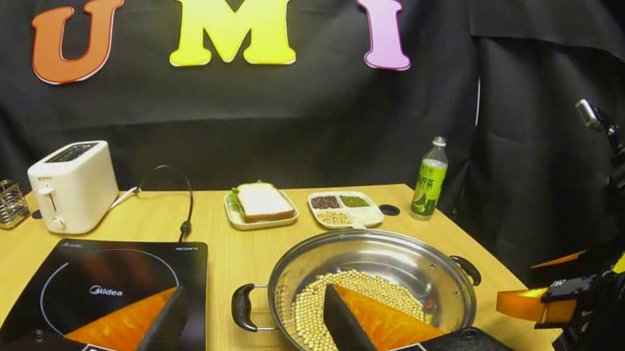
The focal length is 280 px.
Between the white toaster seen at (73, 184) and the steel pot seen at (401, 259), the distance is 58 centimetres.
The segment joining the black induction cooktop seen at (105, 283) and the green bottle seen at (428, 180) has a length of 61 centimetres.
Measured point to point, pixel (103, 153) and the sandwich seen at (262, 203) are 39 centimetres apart.
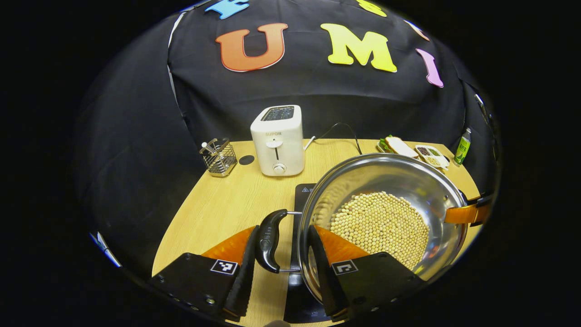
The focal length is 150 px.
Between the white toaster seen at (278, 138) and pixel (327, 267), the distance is 28 centimetres.
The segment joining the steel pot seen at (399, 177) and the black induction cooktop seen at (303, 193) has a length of 18 centimetres.
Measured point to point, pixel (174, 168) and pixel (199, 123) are 27 centimetres apart.
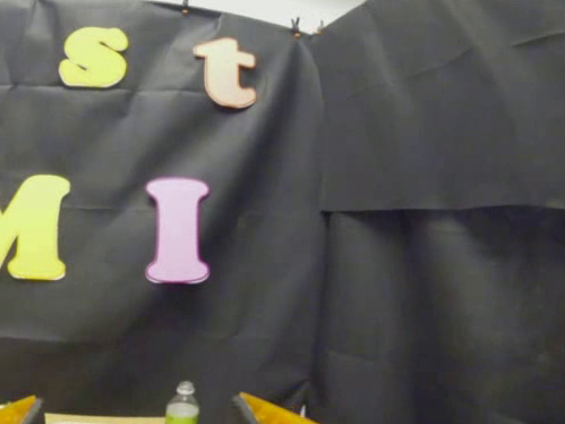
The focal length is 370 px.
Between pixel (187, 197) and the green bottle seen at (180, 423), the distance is 63 centimetres.
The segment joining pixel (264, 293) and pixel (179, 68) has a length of 78 centimetres.
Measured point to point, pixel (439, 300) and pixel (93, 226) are 87 centimetres apart.
